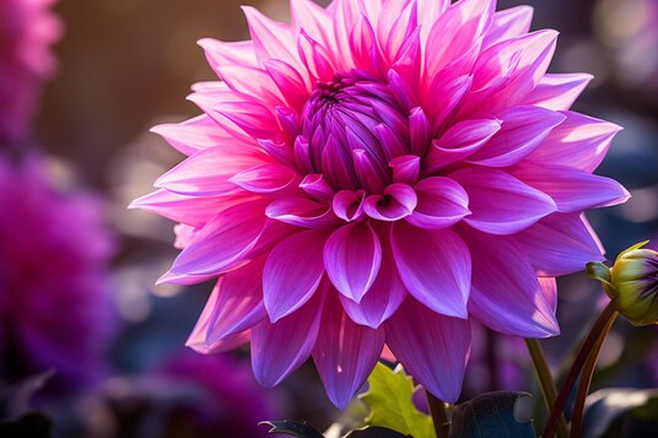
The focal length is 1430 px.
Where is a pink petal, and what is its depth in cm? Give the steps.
Location: (571, 187)
Edges: (511, 171), (625, 200)
Span in pixels = sqrt((625 - 511)**2 + (200 - 171)**2) = 118 px
Actual span ~ 3.2 cm
Depth = focal length * actual span / span in pixels = 1430 * 3.2 / 118 = 38.8 cm
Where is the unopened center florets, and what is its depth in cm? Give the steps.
Location: (354, 131)
Edges: (348, 74), (360, 188)
Span in pixels = sqrt((360 - 348)**2 + (188 - 74)**2) = 115 px
Actual span ~ 3.3 cm
Depth = focal length * actual span / span in pixels = 1430 * 3.3 / 115 = 41.0 cm
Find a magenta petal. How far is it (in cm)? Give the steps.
Location: (188, 205)
Edges: (129, 206), (252, 198)
Span in pixels = sqrt((252 - 129)**2 + (206 - 198)**2) = 123 px
Actual span ~ 3.5 cm
Depth = focal length * actual span / span in pixels = 1430 * 3.5 / 123 = 40.7 cm
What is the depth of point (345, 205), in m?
0.41
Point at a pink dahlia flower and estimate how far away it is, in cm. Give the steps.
Location: (381, 183)
Edges: (163, 279), (587, 80)
Span in pixels = sqrt((587 - 163)**2 + (279 - 80)**2) = 468 px
Actual span ~ 13.2 cm
Depth = focal length * actual span / span in pixels = 1430 * 13.2 / 468 = 40.3 cm
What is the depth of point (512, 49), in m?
0.41
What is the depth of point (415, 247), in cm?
40.0
